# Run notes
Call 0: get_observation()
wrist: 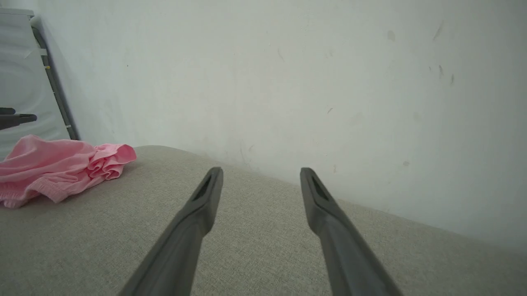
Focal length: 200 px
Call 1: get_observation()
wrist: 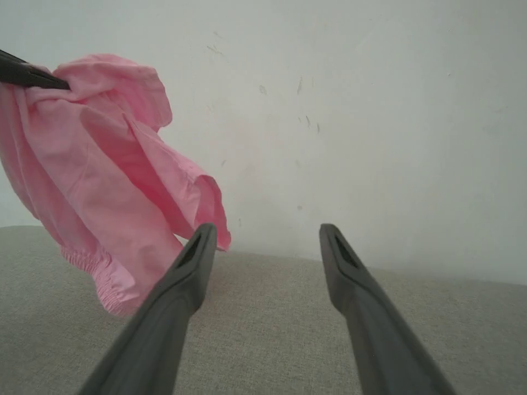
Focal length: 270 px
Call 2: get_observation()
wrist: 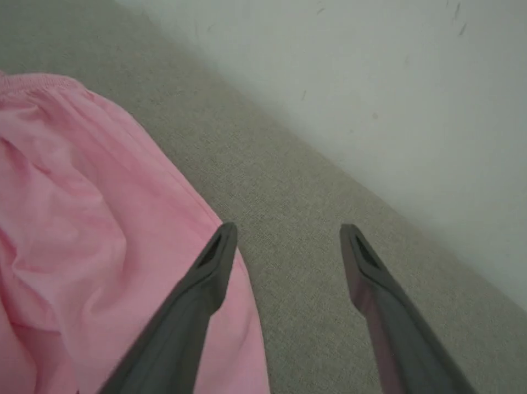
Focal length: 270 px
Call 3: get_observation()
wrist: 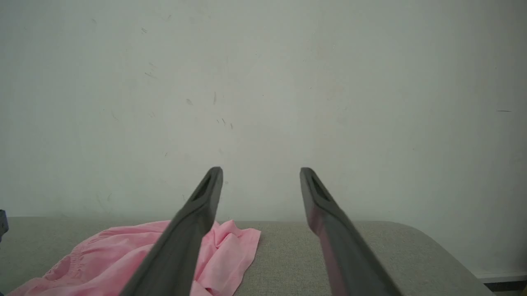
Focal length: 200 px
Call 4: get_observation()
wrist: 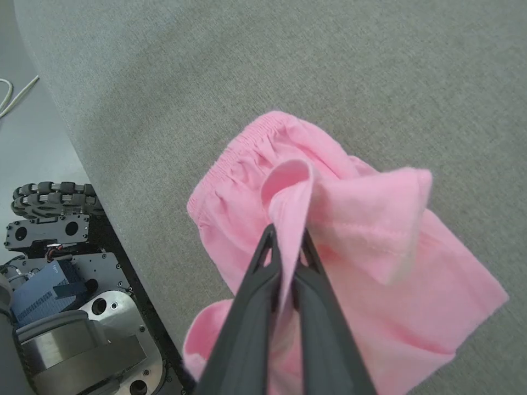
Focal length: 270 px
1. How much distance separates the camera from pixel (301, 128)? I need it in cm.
roughly 18.4 cm
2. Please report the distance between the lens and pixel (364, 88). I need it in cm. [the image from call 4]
roughly 22.1 cm
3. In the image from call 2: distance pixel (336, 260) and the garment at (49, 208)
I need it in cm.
roughly 25.4 cm
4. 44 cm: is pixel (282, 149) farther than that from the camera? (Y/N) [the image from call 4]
N
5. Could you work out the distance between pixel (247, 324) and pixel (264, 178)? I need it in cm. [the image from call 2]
roughly 16.8 cm
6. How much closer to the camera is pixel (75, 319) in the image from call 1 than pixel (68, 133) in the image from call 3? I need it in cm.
22.1 cm
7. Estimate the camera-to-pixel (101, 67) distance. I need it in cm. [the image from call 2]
roughly 36.1 cm
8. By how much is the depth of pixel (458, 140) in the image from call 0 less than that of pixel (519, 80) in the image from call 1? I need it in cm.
5.3 cm
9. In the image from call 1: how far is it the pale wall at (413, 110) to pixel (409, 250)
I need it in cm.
roughly 24.7 cm
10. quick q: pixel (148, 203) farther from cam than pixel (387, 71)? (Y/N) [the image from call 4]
Y
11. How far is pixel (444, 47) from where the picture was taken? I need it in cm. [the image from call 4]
roughly 22.4 cm
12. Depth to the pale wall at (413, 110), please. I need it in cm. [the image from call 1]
roughly 40.2 cm
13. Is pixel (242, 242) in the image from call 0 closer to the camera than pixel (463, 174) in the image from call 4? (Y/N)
N
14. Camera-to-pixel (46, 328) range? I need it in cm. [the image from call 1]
roughly 27.9 cm
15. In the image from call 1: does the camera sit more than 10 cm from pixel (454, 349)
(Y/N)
Y
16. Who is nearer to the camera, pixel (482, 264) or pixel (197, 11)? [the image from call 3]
pixel (197, 11)
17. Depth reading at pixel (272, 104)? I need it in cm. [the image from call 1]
roughly 45.2 cm
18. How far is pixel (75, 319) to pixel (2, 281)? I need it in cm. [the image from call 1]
roughly 16.4 cm
